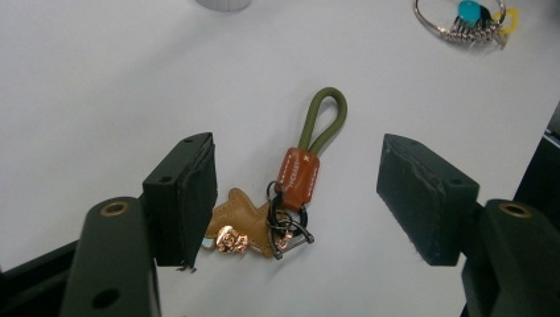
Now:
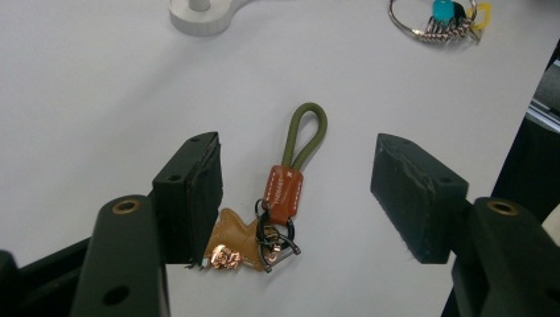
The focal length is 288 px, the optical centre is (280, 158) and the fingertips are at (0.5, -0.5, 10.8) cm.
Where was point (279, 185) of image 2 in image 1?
[294, 168]
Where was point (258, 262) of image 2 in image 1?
[267, 247]
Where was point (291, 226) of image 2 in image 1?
[304, 213]
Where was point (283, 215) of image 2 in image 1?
[296, 201]
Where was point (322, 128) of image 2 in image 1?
[342, 114]
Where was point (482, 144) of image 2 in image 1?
[505, 148]
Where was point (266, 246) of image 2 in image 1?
[277, 231]
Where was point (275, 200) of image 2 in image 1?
[289, 183]
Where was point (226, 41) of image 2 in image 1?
[246, 19]
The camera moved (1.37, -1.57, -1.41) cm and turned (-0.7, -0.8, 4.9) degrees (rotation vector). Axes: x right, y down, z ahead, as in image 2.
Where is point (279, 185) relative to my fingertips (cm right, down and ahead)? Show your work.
In image 1: (294, 168)
Lens distortion: small
Without the rotation = (294, 168) rotated by (0.7, 0.8, -4.9) degrees = (299, 163)
Shift in y = 163 - 185 = -22 px
Pixels from centre = 163 - 158 = 5 px
Depth = (focal length * move down - pixels from centre * move ahead) / shift = (288 * (-1.57) - 5 * (-1.41)) / (-22) = (-452.16 - (-7.05)) / (-22) = -445.11 / (-22) = 20.2 cm
Right of the camera = (x - centre x) * depth / focal length = (279 - 280) * 20.2 / 288 = -0.1 cm
Down from the camera = (y - centre y) * depth / focal length = (185 - 158) * 20.2 / 288 = 1.9 cm
From the fingertips = (right, down, depth) - fingertips = (-0.1, 1.9, 20.2) - (0.5, -0.5, 10.8) = (-0.6, 2.4, 9.4) cm
Would the fingertips close on that exact spot? no
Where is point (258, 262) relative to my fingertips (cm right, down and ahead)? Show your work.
In image 1: (267, 247)
Lens distortion: small
Without the rotation = (267, 247) rotated by (0.7, 0.8, -4.9) degrees = (279, 244)
Shift in x = 279 - 258 = 21 px
Pixels from centre = 279 - 280 = -1 px
Depth = (focal length * move right - pixels from centre * move ahead) / shift = (288 * 1.37 - (-1) * (-1.41)) / 21 = (394.56 - 1.41) / 21 = 393.15 / 21 = 18.7 cm
Right of the camera = (x - centre x) * depth / focal length = (258 - 280) * 18.7 / 288 = -1.4 cm
Down from the camera = (y - centre y) * depth / focal length = (262 - 158) * 18.7 / 288 = 6.8 cm
From the fingertips = (right, down, depth) - fingertips = (-1.4, 6.8, 18.7) - (0.5, -0.5, 10.8) = (-1.9, 7.3, 7.9) cm
Would the fingertips close on that exact spot? no
